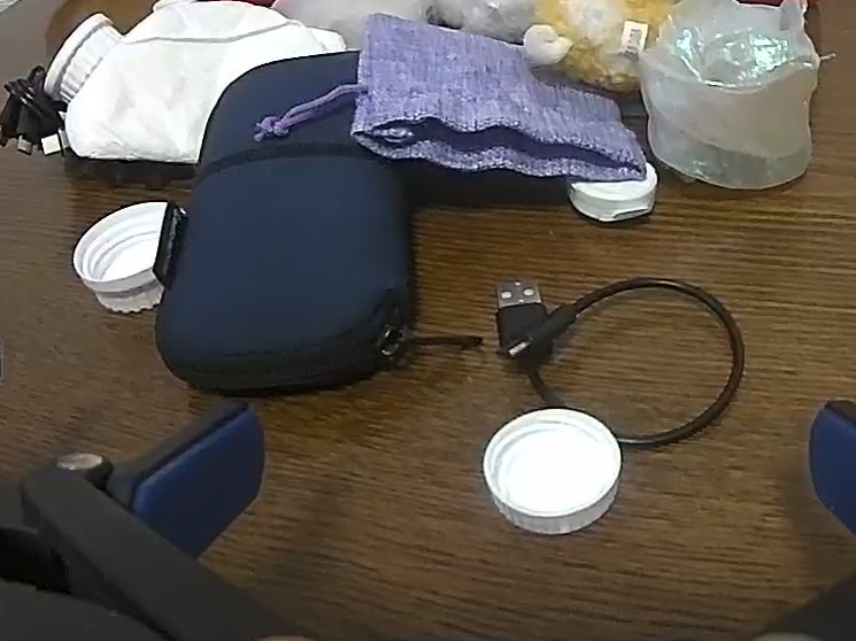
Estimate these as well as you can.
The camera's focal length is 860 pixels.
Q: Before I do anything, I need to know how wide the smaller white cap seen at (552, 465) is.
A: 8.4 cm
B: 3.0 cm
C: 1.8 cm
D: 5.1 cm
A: B
